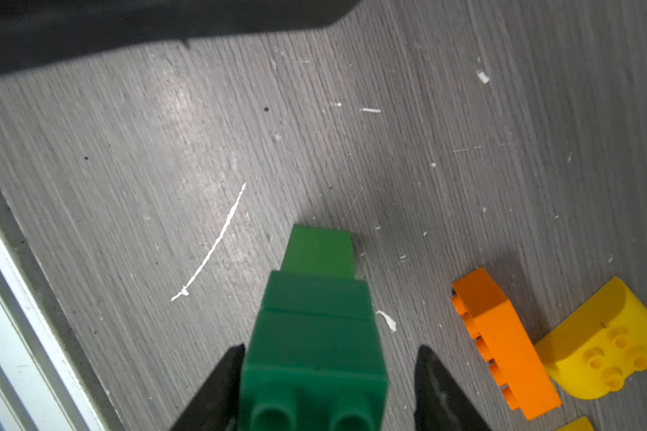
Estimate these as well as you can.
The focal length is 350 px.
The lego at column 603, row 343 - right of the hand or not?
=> yes
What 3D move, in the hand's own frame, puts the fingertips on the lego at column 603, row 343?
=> 136 mm right, then 69 mm down, then 60 mm forward
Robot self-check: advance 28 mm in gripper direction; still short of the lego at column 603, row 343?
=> yes
